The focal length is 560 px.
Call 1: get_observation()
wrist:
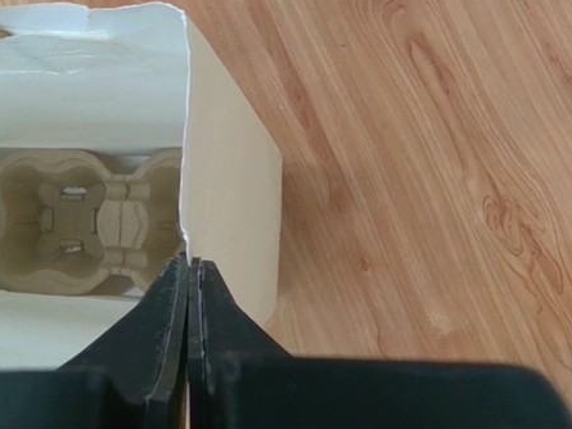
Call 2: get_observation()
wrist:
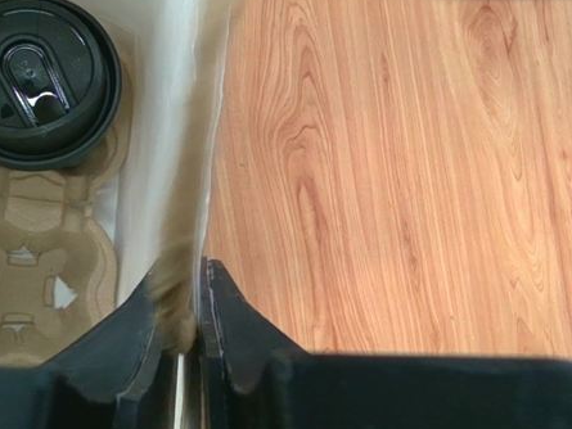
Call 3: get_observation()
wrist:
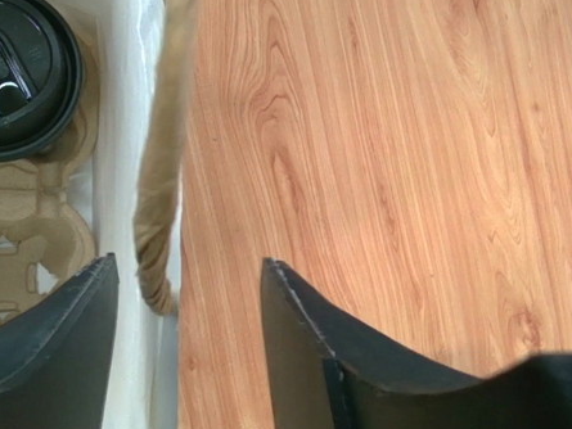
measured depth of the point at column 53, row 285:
33.5 cm.
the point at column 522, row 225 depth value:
51.4 cm.
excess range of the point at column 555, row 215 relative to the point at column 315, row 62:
8.7 cm.
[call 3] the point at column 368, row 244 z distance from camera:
45.6 cm.
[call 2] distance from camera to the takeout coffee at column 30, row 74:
25.5 cm.
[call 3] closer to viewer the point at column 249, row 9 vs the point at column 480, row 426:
The point at column 480, row 426.
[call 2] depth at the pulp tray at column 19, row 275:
30.1 cm.
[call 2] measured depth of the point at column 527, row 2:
52.0 cm.
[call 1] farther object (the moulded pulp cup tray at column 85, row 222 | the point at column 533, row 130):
The point at column 533, row 130.
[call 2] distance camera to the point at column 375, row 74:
45.8 cm.
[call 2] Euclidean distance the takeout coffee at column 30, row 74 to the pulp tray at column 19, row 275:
11.8 cm.
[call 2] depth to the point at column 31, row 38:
25.2 cm.
